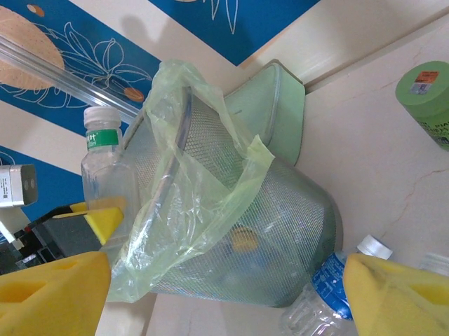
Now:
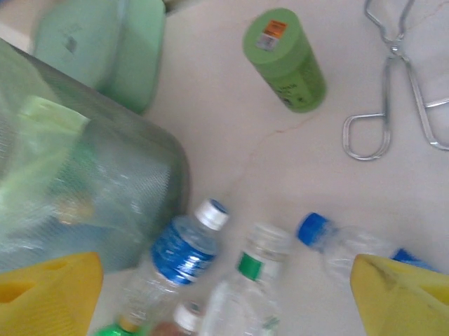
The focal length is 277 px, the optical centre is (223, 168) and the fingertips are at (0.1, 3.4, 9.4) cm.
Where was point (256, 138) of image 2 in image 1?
[410, 180]
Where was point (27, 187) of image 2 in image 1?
[241, 199]
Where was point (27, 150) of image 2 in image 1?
[247, 171]
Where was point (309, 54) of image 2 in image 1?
out of view
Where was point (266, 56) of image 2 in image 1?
[420, 98]
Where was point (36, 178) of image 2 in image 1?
[248, 192]
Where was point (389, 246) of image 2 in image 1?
out of view
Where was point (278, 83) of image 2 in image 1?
[433, 121]
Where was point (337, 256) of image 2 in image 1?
out of view
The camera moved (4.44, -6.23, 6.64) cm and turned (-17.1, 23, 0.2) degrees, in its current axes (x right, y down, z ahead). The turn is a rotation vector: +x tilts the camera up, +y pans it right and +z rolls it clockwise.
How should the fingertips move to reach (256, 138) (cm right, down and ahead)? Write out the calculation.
Match in image 1: (410, 180)
Lens distortion: small
Corrected for the turn = (410, 180) rotated by (17.1, -23, -0.2) degrees = (279, 99)
Disparity in y = 99 − 138 = -39 px
Pixels from centre = 99 − 168 = -69 px
Depth = (focal length × move down − pixels from centre × move ahead) ÷ disparity = (277 × (-6.23) − (-69) × 6.64) ÷ (-39) = (-1725.71 − (-458.16)) ÷ (-39) = -1267.55 ÷ (-39) = 32.5 cm
Right of the camera = (x − centre x) × depth ÷ focal length = (256 − 223) × 32.5 ÷ 277 = 3.9 cm
Down from the camera = (y − centre y) × depth ÷ focal length = (138 − 168) × 32.5 ÷ 277 = -3.5 cm
Offset = (right, down, depth) − fingertips = (3.9, -3.5, 32.5) − (0.1, 3.4, 9.4) = (3.8, -6.9, 23.1) cm
If I closed now, would that point be between the fingertips? no
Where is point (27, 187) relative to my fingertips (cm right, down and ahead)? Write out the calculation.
Match in image 1: (241, 199)
Lens distortion: small
Corrected for the turn = (241, 199) rotated by (17.1, -23, -0.2) degrees = (125, 114)
Disparity in x = 125 − 27 = 98 px
Pixels from centre = 125 − 223 = -98 px
Depth = (focal length × move right − pixels from centre × move ahead) ÷ disparity = (277 × 4.44 − (-98) × 6.64) ÷ 98 = (1229.88 − (-650.72)) ÷ 98 = 1880.6 ÷ 98 = 19.2 cm
Right of the camera = (x − centre x) × depth ÷ focal length = (27 − 223) × 19.2 ÷ 277 = -13.6 cm
Down from the camera = (y − centre y) × depth ÷ focal length = (187 − 168) × 19.2 ÷ 277 = 1.3 cm
Offset = (right, down, depth) − fingertips = (-13.6, 1.3, 19.2) − (0.1, 3.4, 9.4) = (-13.7, -2.1, 9.8) cm
If I closed now, would that point be between the fingertips? no
